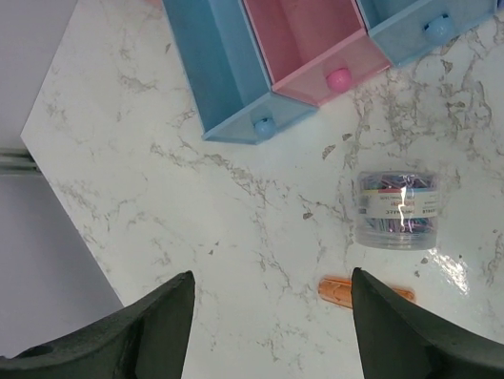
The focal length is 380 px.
Lining my fingers up with the pink bin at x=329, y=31 takes a sideways move of 5 centimetres to the right.
Along where the gripper points, the separation between its tips and the pink bin is 25 centimetres.
